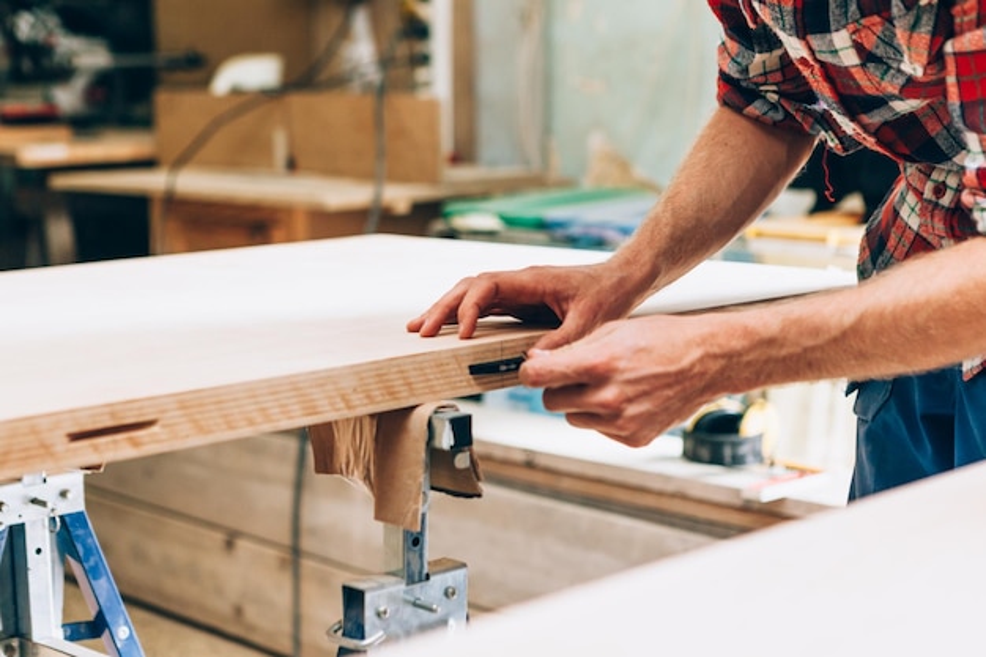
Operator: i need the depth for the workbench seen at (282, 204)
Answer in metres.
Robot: 4.586
